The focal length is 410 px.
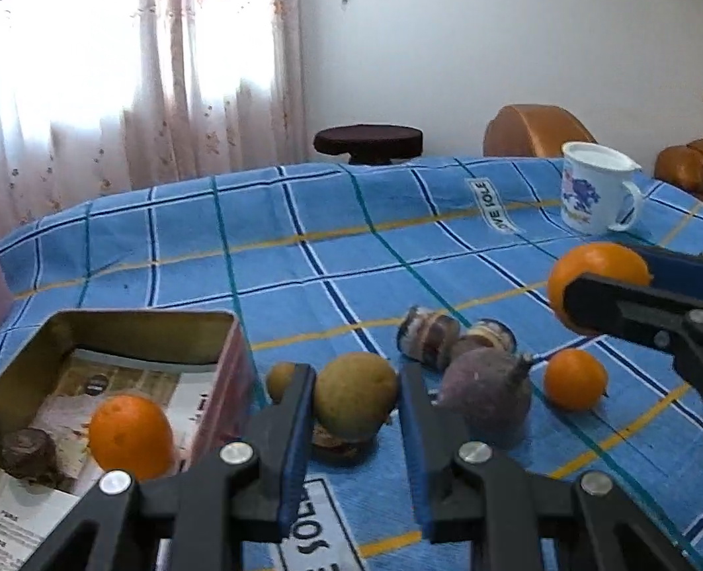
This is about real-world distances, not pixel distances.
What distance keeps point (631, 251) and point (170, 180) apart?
4.780 feet

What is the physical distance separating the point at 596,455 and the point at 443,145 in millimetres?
2477

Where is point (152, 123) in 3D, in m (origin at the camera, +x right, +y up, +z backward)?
(-0.691, 0.555, -1.198)

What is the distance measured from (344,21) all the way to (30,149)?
6.782ft

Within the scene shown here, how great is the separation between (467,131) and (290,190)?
222.7 cm

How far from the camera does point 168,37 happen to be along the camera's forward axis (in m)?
1.176

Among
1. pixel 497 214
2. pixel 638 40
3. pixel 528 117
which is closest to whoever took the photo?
pixel 497 214

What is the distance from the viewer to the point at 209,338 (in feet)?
0.782

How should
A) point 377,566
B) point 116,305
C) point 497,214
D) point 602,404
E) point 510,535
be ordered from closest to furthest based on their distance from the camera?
point 510,535
point 377,566
point 602,404
point 116,305
point 497,214

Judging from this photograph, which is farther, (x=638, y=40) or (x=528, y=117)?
(x=638, y=40)

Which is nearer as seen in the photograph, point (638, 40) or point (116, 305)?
point (116, 305)

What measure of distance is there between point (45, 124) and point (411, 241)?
1079 millimetres

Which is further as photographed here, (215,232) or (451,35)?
(451,35)

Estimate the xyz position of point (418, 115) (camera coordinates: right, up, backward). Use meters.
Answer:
(0.422, 1.064, -2.356)

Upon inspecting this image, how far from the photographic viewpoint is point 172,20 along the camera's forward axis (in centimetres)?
116.7

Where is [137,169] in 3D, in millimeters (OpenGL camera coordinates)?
(-758, 403, -1244)

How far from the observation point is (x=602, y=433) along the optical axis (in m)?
0.187

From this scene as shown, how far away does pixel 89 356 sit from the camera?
244mm

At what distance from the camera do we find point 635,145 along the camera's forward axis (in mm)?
2064

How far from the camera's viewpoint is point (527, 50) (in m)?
1.991

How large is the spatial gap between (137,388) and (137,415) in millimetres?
70

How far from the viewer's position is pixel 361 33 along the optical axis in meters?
2.180

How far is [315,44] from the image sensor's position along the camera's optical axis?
7.410 ft
